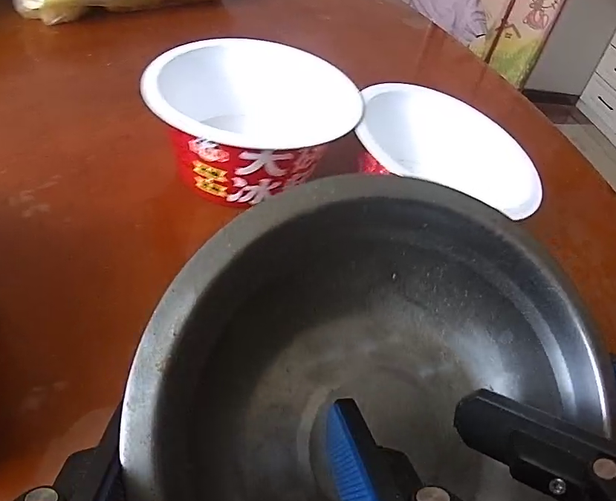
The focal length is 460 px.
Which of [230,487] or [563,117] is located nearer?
[230,487]

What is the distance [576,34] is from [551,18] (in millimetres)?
364

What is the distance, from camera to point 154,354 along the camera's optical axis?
0.094m

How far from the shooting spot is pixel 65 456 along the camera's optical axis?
0.133 metres

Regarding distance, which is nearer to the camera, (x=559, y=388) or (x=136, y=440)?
(x=136, y=440)

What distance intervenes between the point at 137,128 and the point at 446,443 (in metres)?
0.235

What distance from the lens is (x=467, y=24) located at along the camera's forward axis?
117.5 centimetres

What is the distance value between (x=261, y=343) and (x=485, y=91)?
1.304ft

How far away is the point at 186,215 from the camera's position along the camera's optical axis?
0.219 metres

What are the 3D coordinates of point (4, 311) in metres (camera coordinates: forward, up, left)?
(0.161, -0.024, 0.128)

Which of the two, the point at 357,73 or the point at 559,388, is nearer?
the point at 559,388

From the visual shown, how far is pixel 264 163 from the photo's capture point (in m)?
0.199

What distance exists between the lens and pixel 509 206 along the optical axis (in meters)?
0.214

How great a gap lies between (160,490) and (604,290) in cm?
30.5

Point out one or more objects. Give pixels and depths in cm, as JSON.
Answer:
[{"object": "table", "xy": [68, 190], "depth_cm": 21.3}]

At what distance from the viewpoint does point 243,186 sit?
213 millimetres

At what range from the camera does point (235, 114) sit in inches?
10.48

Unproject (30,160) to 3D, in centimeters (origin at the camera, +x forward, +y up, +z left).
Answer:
(22.1, 5.5, 15.5)
